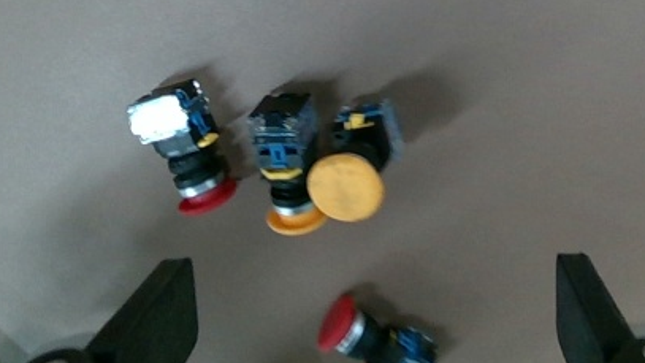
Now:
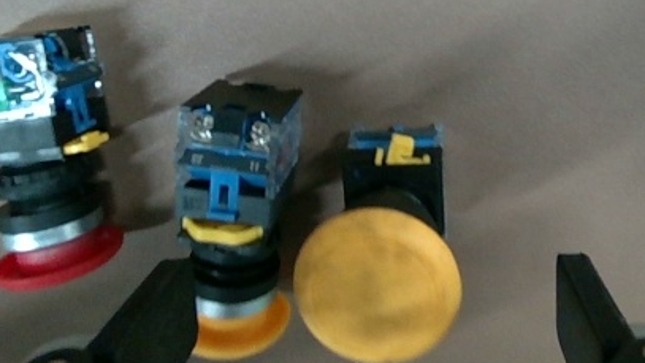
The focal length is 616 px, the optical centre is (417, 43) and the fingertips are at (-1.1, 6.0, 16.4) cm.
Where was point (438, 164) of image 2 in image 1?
[380, 123]
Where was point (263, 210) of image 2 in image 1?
[298, 159]
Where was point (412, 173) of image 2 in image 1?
[366, 130]
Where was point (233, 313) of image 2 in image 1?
[298, 211]
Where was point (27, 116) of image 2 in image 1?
[177, 133]
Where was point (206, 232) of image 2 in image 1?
[274, 174]
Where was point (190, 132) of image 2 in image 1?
[255, 128]
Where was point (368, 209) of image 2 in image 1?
[334, 154]
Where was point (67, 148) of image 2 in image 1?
[199, 144]
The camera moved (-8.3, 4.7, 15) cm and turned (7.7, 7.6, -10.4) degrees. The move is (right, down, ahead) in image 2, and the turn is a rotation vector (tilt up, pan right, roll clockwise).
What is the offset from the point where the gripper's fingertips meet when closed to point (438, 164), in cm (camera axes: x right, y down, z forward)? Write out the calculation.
Match in image 1: (380, 123)
Lens distortion: small
Corrected for the turn = (380, 123) rotated by (-7.7, -7.6, 10.4) degrees = (273, 195)
Parallax in x = 273 - 438 = -165 px
Pixels from centre = 273 - 417 = -144 px
Depth = (focal length * move right - pixels from centre * move ahead) / parallax = (616 * (-8.3) - (-144) * 15) / (-165) = (-5112.8 - (-2160)) / (-165) = -2952.8 / (-165) = 17.9 cm
Right of the camera = (x - centre x) * depth / focal length = (438 - 417) * 17.9 / 616 = 0.6 cm
Down from the camera = (y - centre y) * depth / focal length = (164 - 43) * 17.9 / 616 = 3.5 cm
Offset = (right, down, depth) - fingertips = (0.6, 3.5, 17.9) - (-1.1, 6.0, 16.4) = (1.7, -2.5, 1.5) cm
Would the fingertips close on that exact spot? no
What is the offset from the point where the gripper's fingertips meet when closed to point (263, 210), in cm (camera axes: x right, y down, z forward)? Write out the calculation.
Match in image 1: (298, 159)
Lens distortion: small
Corrected for the turn = (298, 159) rotated by (-7.7, -7.6, 10.4) degrees = (177, 220)
Parallax in x = 177 - 263 = -86 px
Pixels from centre = 177 - 417 = -240 px
Depth = (focal length * move right - pixels from centre * move ahead) / parallax = (616 * (-8.3) - (-240) * 15) / (-86) = (-5112.8 - (-3600)) / (-86) = -1512.8 / (-86) = 17.6 cm
Right of the camera = (x - centre x) * depth / focal length = (263 - 417) * 17.6 / 616 = -4.4 cm
Down from the camera = (y - centre y) * depth / focal length = (210 - 43) * 17.6 / 616 = 4.8 cm
Offset = (right, down, depth) - fingertips = (-4.4, 4.8, 17.6) - (-1.1, 6.0, 16.4) = (-3.3, -1.2, 1.2) cm
Would the fingertips close on that exact spot? maybe
